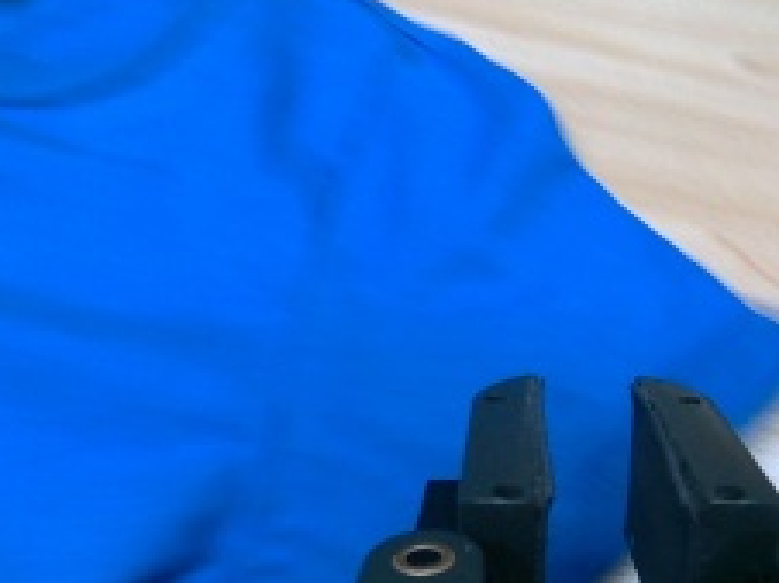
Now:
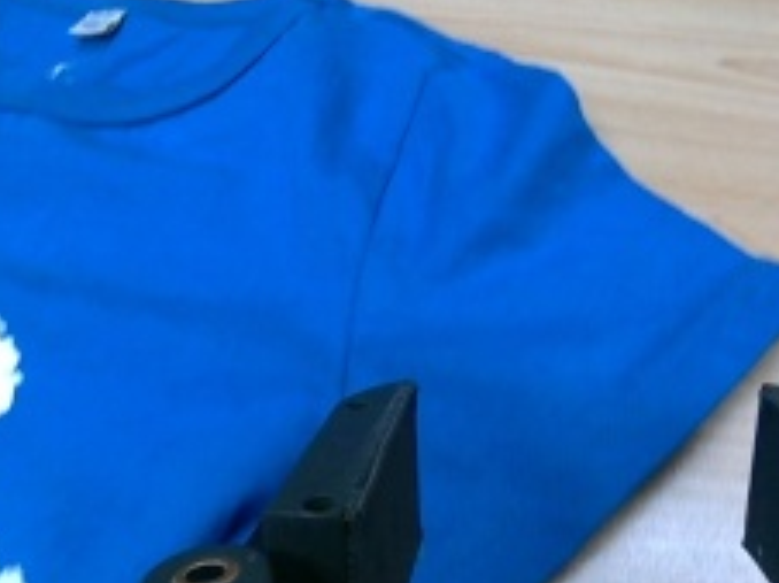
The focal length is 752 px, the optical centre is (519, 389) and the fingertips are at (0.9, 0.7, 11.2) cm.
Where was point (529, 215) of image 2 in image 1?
[498, 240]
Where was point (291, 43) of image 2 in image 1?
[230, 18]
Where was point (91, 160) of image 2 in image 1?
out of view
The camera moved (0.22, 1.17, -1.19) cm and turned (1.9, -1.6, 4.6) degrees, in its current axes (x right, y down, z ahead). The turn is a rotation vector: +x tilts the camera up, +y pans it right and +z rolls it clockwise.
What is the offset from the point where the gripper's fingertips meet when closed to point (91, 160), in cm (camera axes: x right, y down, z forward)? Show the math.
Same point in image 1: out of view, so can't triangulate
Estimated depth ~ 19.2 cm
Right of the camera = (x - centre x) * depth / focal length = (91 - 519) * 19.2 / 752 = -10.9 cm
Down from the camera = (y - centre y) * depth / focal length = (160 - 389) * 19.2 / 752 = -5.8 cm
From the fingertips = (right, down, depth) - fingertips = (-10.9, -5.8, 19.2) - (0.9, 0.7, 11.2) = (-11.8, -6.5, 8.0) cm
Would the fingertips close on that exact spot? no
